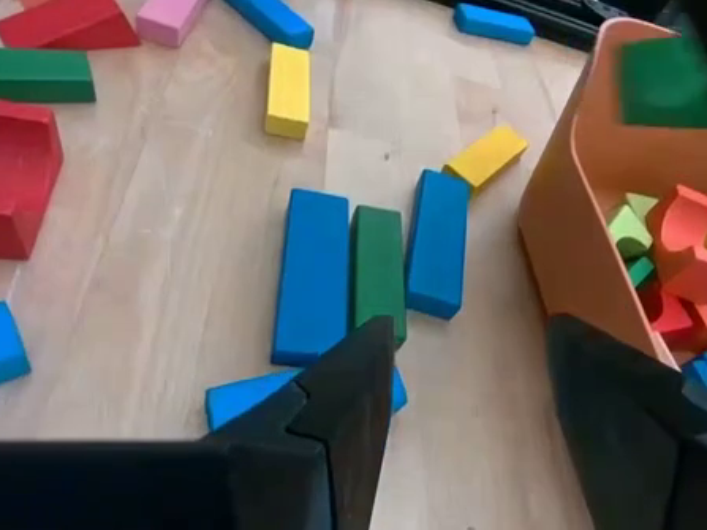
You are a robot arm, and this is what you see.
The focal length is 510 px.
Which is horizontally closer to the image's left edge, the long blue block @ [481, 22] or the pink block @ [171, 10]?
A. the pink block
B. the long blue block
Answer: A
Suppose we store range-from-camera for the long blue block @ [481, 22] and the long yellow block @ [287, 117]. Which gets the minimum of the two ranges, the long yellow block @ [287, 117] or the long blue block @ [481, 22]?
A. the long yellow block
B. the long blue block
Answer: A
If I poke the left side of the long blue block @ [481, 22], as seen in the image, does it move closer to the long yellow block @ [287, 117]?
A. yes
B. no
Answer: B
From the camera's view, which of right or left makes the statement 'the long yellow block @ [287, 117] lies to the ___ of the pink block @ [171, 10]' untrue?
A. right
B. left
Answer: B
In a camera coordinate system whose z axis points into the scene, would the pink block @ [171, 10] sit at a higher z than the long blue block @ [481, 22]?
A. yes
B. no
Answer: B
